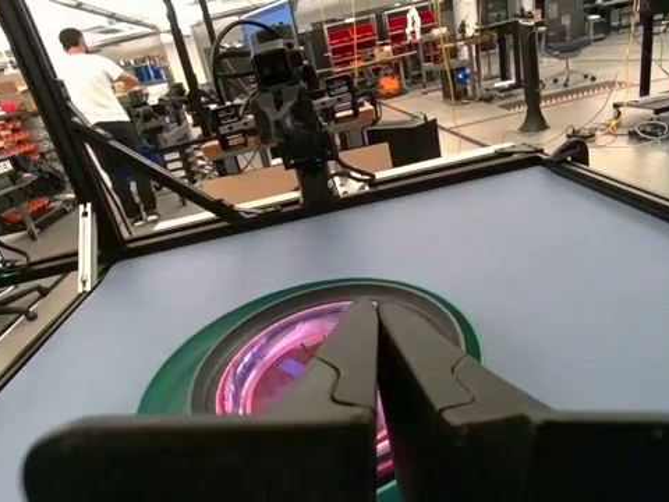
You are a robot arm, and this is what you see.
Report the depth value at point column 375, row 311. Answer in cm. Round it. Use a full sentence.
From the lens, point column 375, row 311 is about 10 centimetres away.

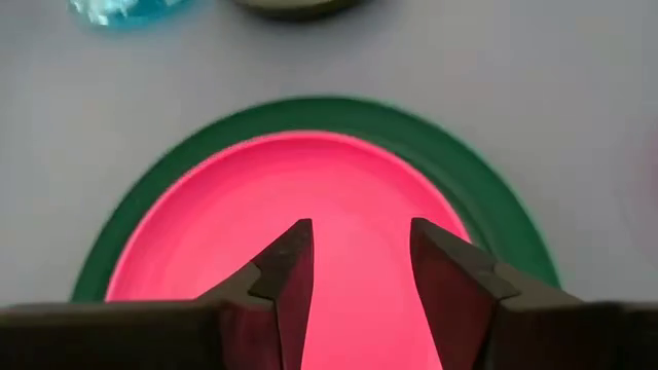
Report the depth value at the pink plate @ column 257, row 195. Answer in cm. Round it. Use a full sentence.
From the lens, the pink plate @ column 257, row 195 is about 21 centimetres away.

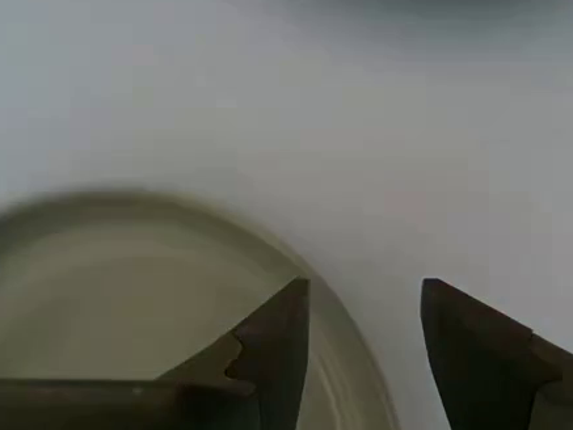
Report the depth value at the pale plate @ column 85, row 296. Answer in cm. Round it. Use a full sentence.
From the lens, the pale plate @ column 85, row 296 is about 17 centimetres away.

